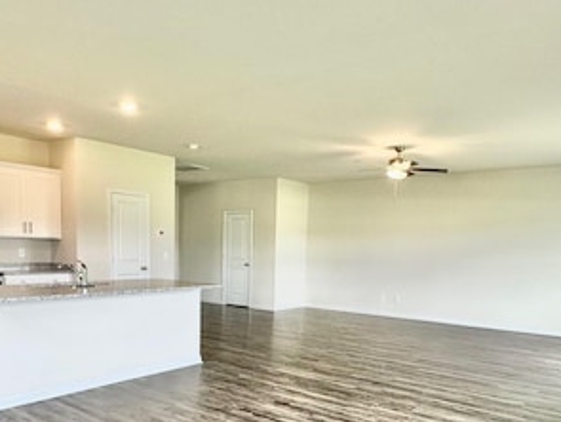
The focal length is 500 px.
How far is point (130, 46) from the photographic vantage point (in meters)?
3.65

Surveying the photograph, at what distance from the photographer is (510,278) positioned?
8.02 m

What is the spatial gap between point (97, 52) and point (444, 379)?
4.25 m

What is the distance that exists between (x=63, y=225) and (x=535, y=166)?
697 cm

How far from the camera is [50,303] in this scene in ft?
13.5

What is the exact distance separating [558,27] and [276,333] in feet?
17.1

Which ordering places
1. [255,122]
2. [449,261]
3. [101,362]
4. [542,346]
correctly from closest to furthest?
[101,362] < [255,122] < [542,346] < [449,261]

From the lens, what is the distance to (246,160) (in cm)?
797

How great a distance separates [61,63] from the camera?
13.1ft

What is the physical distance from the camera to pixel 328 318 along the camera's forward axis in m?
8.74

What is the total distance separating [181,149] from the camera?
23.7 feet

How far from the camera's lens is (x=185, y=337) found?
17.1ft

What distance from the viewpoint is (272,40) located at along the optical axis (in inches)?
138

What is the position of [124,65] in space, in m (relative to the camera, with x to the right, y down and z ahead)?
(-1.18, -1.04, 4.01)

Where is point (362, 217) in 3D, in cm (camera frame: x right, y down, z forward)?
(155, 22, 969)

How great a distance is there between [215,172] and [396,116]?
4582mm

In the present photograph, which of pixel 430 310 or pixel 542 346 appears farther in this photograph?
pixel 430 310

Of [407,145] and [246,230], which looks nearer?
[407,145]

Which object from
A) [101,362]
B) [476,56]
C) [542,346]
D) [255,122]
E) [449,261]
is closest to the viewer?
[476,56]

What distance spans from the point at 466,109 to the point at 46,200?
522cm

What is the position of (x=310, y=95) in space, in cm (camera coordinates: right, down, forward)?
(26, -95, 464)

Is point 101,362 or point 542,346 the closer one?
point 101,362

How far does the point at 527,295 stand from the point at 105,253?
643cm
